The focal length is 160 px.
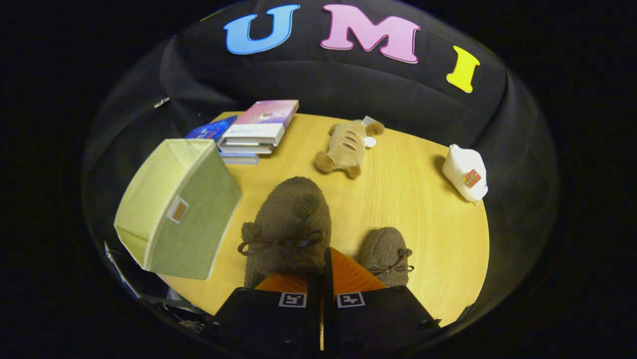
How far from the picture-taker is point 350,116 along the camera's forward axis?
2.041 feet

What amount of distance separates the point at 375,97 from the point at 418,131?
0.853ft

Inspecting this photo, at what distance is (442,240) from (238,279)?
1.484ft

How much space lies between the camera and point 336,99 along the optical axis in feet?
1.85

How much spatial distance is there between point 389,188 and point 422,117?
445 mm

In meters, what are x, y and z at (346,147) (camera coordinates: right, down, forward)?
(0.056, -0.105, 0.380)

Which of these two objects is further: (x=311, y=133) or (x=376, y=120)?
(x=376, y=120)

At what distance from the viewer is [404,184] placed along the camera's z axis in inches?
15.36

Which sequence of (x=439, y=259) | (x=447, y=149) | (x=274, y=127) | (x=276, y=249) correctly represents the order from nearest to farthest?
(x=276, y=249) → (x=439, y=259) → (x=274, y=127) → (x=447, y=149)

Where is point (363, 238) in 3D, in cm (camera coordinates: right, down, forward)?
(8.0, 11.9, 30.5)

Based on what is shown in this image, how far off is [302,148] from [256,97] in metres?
0.45

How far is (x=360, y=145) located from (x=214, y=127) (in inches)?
19.21

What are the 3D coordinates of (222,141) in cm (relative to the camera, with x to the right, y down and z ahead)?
(-28.4, -14.2, 38.3)

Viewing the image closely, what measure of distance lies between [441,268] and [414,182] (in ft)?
0.88

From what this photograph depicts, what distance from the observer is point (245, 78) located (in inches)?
20.04

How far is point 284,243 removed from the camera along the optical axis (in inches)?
4.63

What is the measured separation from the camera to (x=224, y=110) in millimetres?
687

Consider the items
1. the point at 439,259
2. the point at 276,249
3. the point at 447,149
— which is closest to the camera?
the point at 276,249

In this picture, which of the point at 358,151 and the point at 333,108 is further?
the point at 333,108

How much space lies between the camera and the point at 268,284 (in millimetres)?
80

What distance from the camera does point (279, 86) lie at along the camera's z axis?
54.1 centimetres

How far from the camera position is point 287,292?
0.218 ft

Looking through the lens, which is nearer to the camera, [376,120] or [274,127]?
[274,127]
